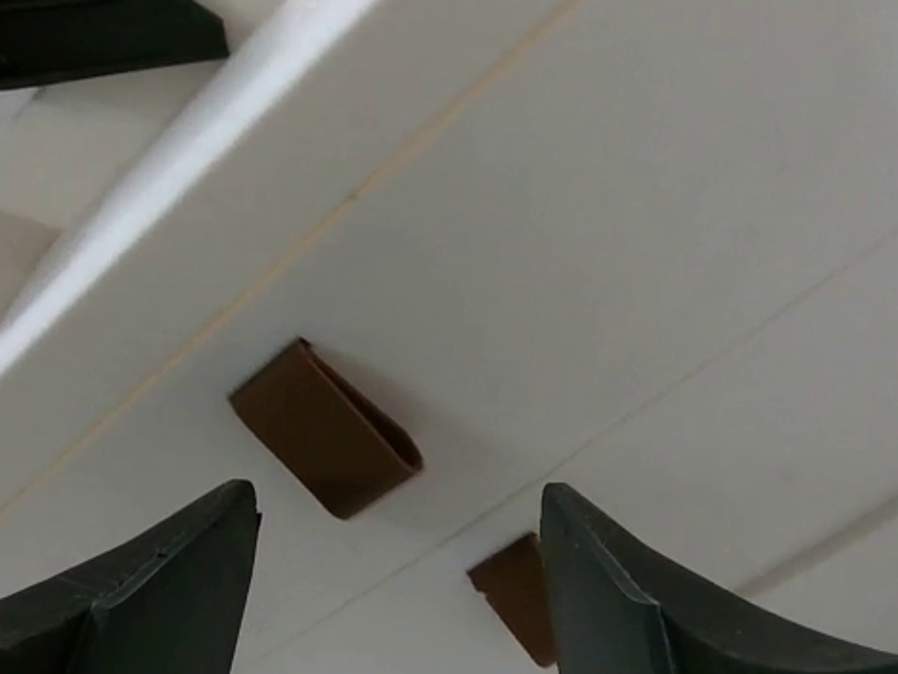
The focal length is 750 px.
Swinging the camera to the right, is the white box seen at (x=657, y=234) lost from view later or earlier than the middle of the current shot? later
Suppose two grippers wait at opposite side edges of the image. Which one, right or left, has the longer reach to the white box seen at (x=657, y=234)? left
